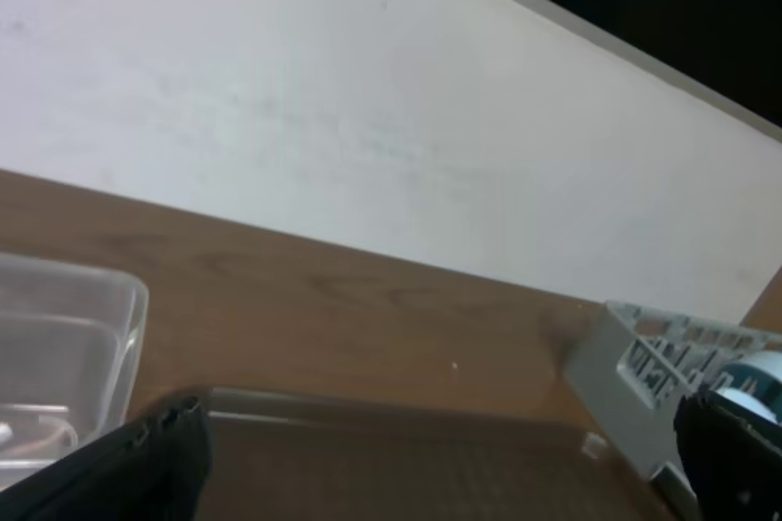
30 centimetres forward along the gripper axis — would that still leave it short of the brown tray @ (321,458)? Answer yes or no. -> No.
Figure out if the end effector must move up or down in its own image frame to point at the brown tray @ (321,458). -> Down.
Does the brown tray @ (321,458) lie on the left-hand or right-hand side of the gripper? -> Left.
